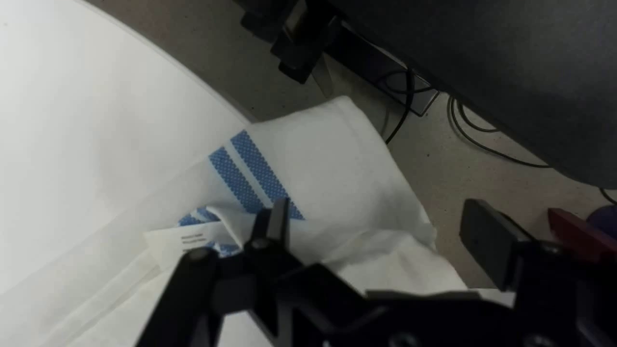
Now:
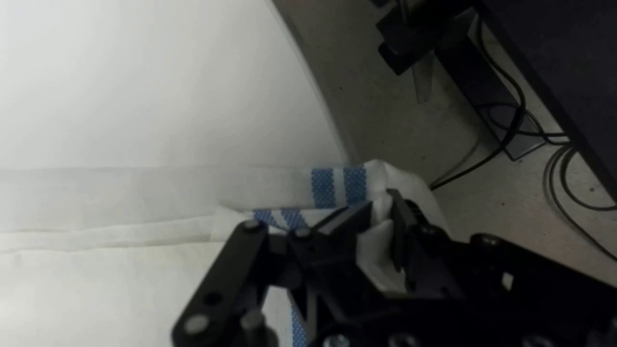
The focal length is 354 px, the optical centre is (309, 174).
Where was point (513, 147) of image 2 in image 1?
[416, 105]
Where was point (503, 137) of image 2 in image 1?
[405, 100]
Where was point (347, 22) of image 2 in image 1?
[234, 47]
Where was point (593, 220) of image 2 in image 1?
[498, 140]
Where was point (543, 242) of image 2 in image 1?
[470, 173]
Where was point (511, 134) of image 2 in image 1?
[410, 95]
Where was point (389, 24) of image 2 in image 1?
[281, 49]
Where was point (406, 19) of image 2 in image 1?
[292, 40]
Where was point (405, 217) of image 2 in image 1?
moved
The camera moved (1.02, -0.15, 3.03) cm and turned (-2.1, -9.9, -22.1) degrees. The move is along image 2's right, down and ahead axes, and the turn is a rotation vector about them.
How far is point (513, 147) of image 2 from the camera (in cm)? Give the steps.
Match in image 1: (416, 105)
Lens distortion: small
Without the rotation = (416, 105) rotated by (2.1, 9.9, 22.1) degrees = (509, 147)
Parallax in x = 509 - 513 = -4 px, too small to triangulate
Depth ≈ 79.9 cm
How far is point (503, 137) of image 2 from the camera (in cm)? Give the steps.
Match in image 1: (405, 100)
Lens distortion: small
Without the rotation = (405, 100) rotated by (2.1, 9.9, 22.1) degrees = (500, 138)
Parallax in x = 500 - 503 = -3 px, too small to triangulate
Depth ≈ 79.1 cm
